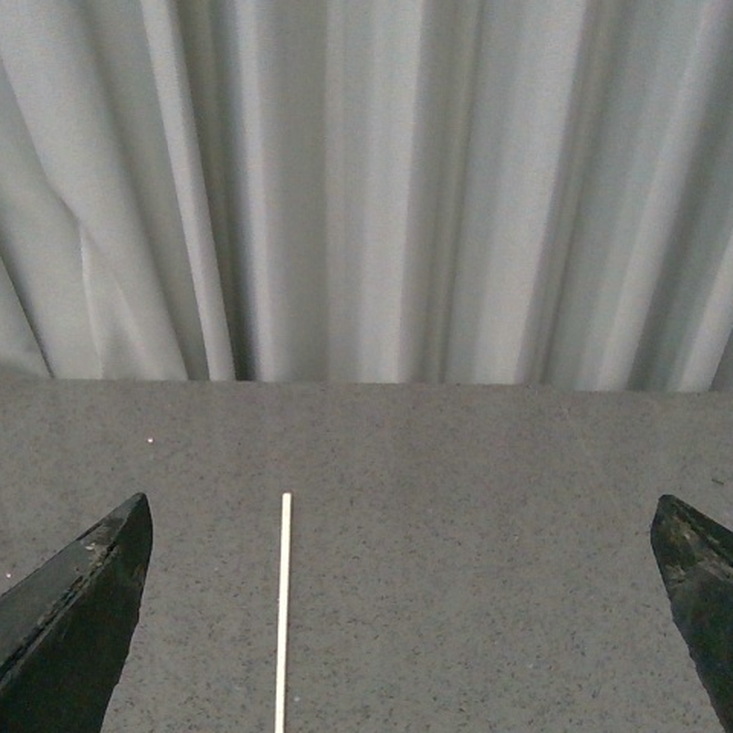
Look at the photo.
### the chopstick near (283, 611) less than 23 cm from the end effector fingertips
No

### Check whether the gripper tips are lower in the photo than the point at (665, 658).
No

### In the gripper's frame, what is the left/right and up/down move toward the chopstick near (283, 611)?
Left: 4.8 cm; down: 28.2 cm

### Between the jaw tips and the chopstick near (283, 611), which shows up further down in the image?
The chopstick near (283, 611)

